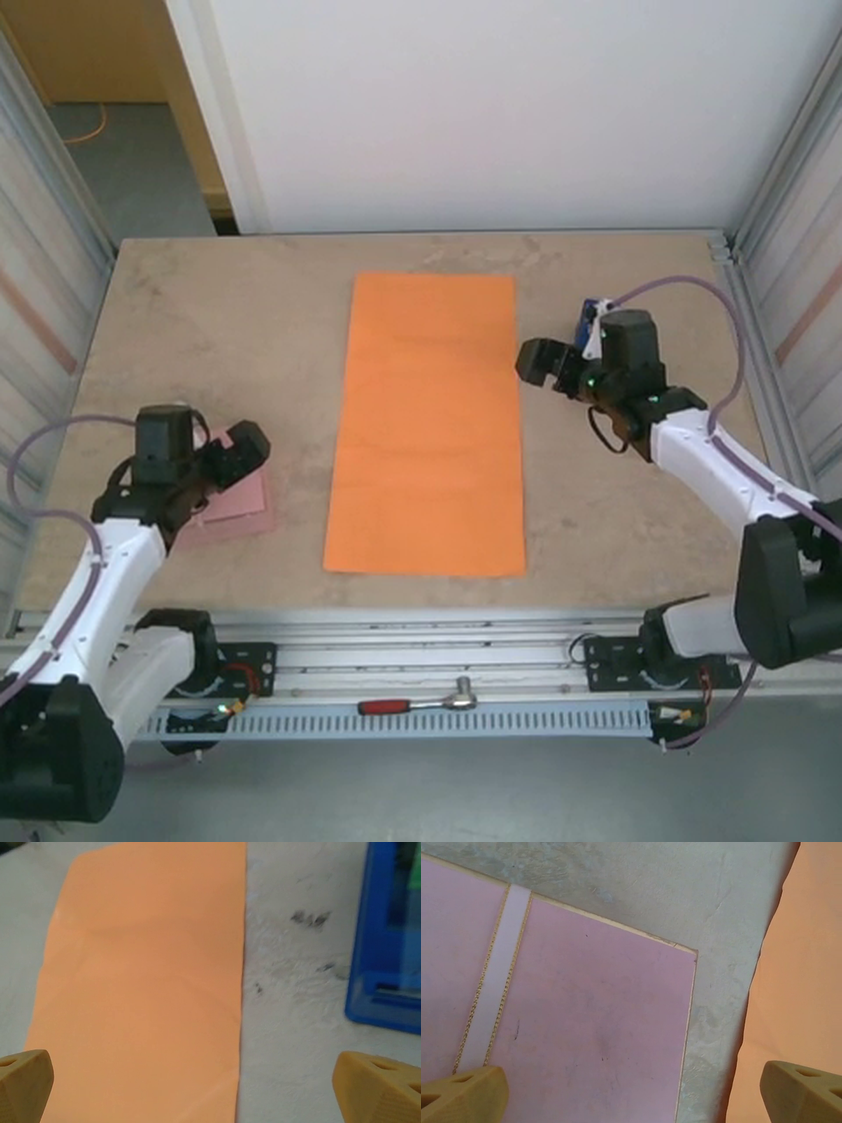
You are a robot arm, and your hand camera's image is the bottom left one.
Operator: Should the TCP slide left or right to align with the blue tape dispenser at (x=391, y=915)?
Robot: right
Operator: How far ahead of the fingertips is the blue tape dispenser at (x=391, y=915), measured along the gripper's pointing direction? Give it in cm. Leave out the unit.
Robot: 9.0
